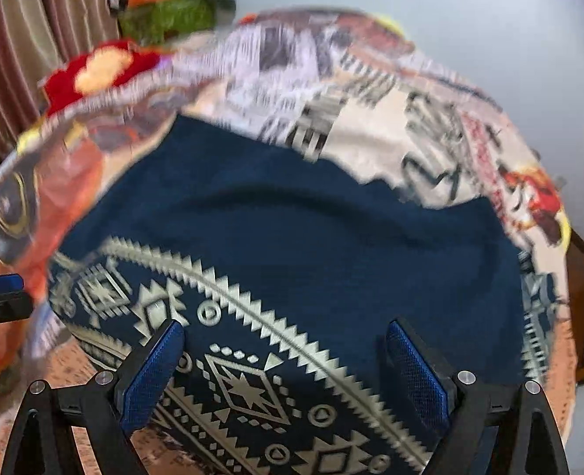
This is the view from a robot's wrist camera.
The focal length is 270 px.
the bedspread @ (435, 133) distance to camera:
11 inches
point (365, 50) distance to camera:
17 inches
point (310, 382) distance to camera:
4 inches
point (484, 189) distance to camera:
10 inches
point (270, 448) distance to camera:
4 inches
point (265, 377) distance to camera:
4 inches
